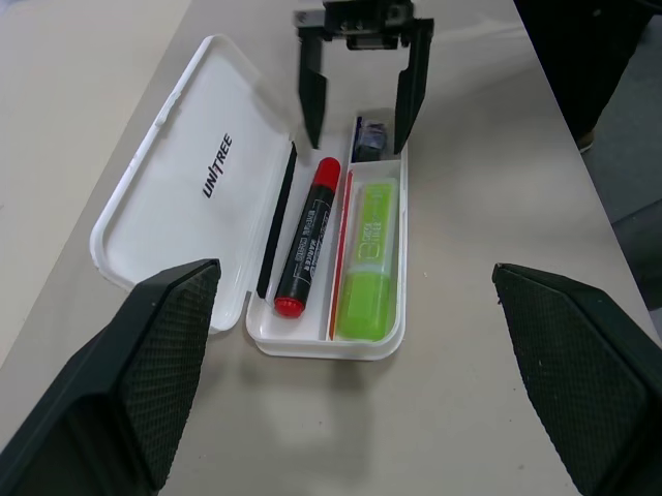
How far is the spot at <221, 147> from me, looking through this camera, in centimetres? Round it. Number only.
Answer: 25
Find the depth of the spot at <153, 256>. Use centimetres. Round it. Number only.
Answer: 19
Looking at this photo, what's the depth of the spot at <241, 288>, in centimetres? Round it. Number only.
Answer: 24
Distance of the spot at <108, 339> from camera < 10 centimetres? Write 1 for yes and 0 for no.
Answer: 1
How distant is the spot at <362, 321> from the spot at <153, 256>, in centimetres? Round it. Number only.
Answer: 11
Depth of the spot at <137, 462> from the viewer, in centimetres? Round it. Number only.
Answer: 6
